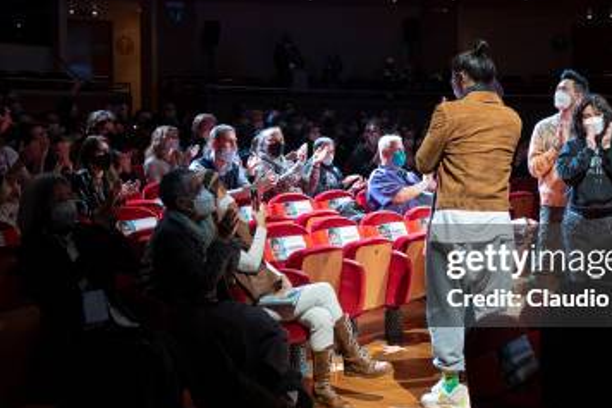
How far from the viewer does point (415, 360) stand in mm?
4493

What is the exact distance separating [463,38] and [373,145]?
8.64 m

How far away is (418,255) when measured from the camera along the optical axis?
189 inches

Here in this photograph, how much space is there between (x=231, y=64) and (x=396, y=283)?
1294 centimetres

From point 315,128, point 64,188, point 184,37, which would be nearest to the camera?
point 64,188

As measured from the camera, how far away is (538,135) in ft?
15.4

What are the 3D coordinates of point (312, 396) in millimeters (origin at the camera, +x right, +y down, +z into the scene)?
(29, 872, 3865)

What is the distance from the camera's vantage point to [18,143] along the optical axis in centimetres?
719

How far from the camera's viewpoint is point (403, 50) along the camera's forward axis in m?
17.0

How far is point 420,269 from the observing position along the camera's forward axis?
4814 mm

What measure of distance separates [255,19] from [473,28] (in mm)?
4402

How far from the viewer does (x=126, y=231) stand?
4.65 meters

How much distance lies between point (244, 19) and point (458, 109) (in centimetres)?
1406

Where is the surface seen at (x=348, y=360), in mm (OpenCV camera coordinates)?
(213, 785, 4267)

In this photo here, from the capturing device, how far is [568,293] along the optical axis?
11.0 feet

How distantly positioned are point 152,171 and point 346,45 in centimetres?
1149

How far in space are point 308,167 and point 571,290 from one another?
11.3 ft

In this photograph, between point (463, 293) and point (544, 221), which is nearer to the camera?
point (463, 293)

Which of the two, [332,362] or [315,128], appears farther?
[315,128]

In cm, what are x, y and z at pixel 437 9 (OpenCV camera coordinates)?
(259, -382, 1626)

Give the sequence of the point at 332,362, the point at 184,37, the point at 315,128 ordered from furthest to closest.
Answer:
1. the point at 184,37
2. the point at 315,128
3. the point at 332,362

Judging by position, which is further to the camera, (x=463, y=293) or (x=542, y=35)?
(x=542, y=35)

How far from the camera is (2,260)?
365 centimetres
